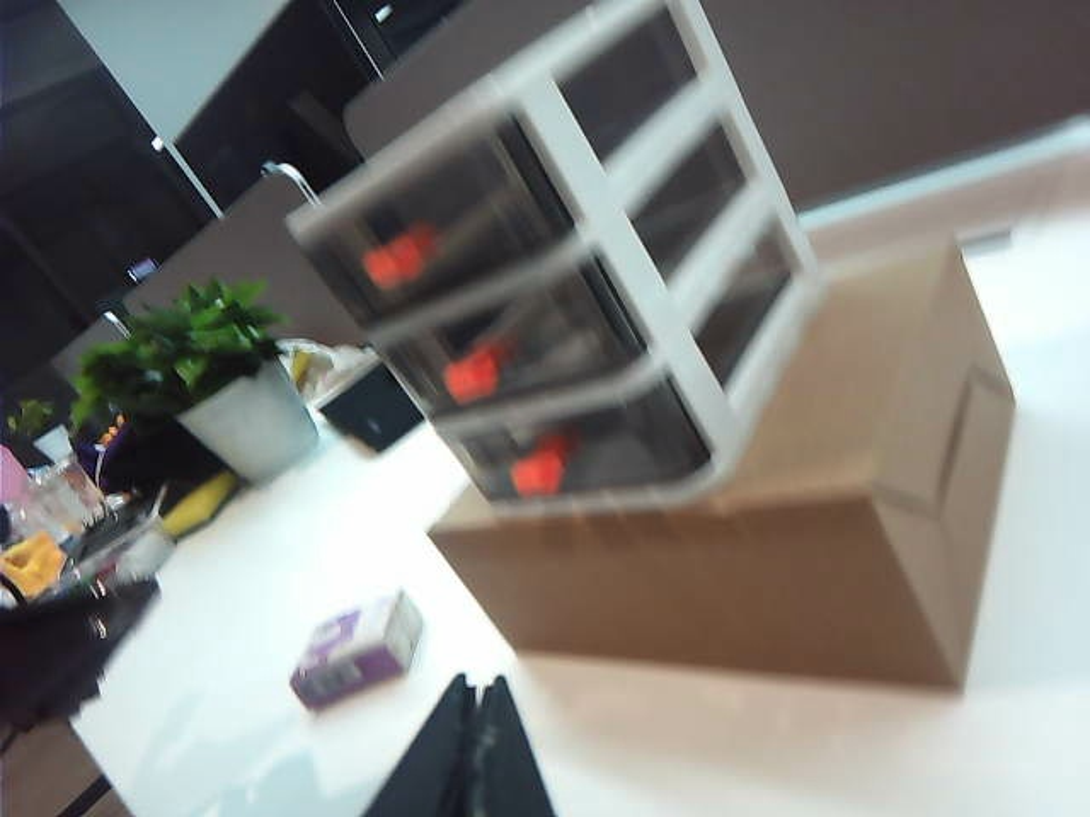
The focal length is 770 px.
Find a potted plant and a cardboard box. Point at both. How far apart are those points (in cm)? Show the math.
Potted plant: at (198, 365), depth ~ 95.0 cm
Cardboard box: at (835, 560), depth ~ 27.0 cm
Offset across the image ~ 54.2 cm
Depth offset = 95.0 - 27.0 = 68.0 cm
Total distance = sqrt(offset across the image**2 + depth offset**2) = sqrt(54.2**2 + 68.0**2) = 87.0 cm
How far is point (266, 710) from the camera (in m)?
0.532
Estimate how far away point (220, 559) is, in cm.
87.9
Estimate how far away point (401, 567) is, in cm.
60.7
